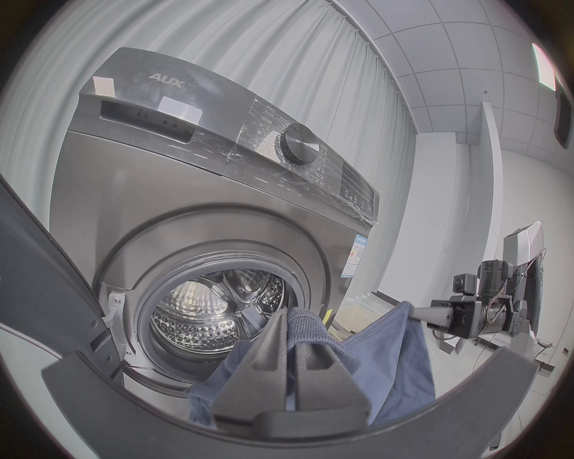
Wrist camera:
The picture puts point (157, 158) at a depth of 12.2 cm.
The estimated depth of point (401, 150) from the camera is 158.6 cm.
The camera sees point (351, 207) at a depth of 28.8 cm.
